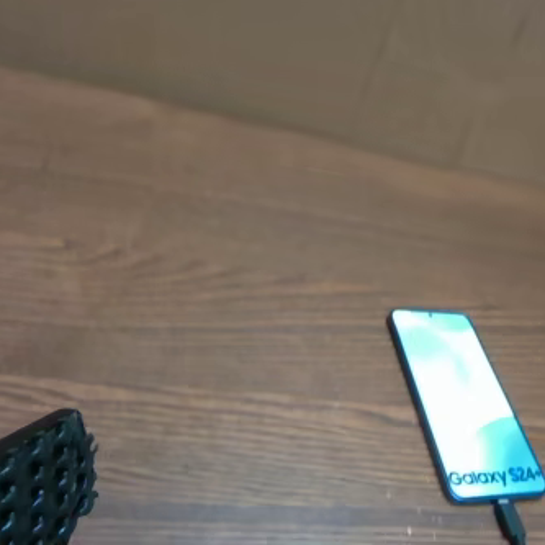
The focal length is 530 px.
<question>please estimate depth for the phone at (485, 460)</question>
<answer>34.9 cm</answer>
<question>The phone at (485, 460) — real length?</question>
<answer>15.5 cm</answer>
